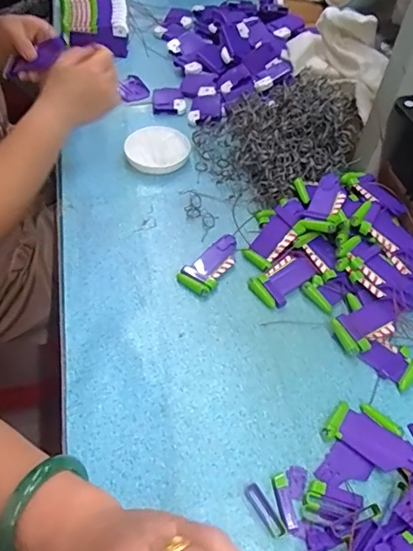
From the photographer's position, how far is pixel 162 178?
0.662 m

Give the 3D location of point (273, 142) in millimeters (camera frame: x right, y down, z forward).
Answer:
(88, -174, 619)

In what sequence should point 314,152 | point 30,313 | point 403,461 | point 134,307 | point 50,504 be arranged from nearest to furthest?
point 50,504 < point 403,461 < point 134,307 < point 314,152 < point 30,313

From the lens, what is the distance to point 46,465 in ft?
1.071

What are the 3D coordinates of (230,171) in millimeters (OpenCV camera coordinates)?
(33, -147, 668)

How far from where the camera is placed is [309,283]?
0.546m

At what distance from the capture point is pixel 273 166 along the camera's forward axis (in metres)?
0.618

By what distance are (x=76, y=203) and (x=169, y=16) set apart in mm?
555

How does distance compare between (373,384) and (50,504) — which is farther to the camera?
(373,384)

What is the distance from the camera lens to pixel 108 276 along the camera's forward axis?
21.77 inches

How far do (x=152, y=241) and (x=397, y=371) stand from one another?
316mm

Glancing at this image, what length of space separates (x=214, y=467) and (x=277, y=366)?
12.0cm

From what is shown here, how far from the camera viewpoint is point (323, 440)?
44.8cm

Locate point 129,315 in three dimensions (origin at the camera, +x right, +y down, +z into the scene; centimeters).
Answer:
(-8.4, 4.4, 52.3)

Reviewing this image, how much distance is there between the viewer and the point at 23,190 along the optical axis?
602 mm

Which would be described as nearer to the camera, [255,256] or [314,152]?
[255,256]

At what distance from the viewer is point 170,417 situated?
1.495ft

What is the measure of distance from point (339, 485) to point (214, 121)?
1.688 ft

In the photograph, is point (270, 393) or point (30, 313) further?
point (30, 313)

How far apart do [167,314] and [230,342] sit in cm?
7.5

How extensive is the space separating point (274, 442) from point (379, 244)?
10.13 inches

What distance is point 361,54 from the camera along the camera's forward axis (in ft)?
2.254

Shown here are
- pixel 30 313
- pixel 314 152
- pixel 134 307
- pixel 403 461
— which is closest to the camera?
pixel 403 461
